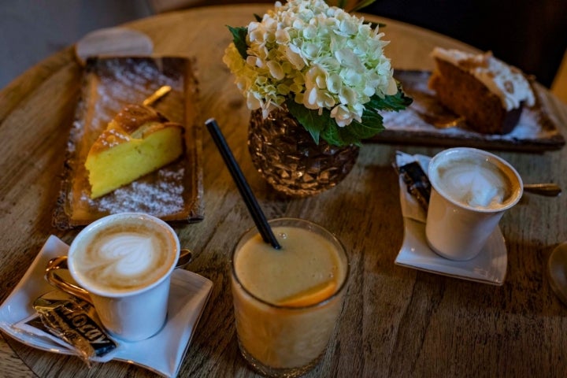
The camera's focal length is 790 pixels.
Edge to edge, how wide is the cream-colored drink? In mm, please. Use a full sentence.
In reality, the cream-colored drink is 79mm wide.
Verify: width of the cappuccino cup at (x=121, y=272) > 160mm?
No
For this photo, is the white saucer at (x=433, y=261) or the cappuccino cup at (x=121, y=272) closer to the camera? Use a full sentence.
In the depth comparison of the white saucer at (x=433, y=261) and the cappuccino cup at (x=121, y=272), the closer one is the cappuccino cup.
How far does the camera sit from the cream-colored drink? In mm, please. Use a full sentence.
The estimated depth of the cream-colored drink from the camera is 552mm.
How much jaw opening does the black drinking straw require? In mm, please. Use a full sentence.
To fit around the black drinking straw, the fingers should spread 9mm.
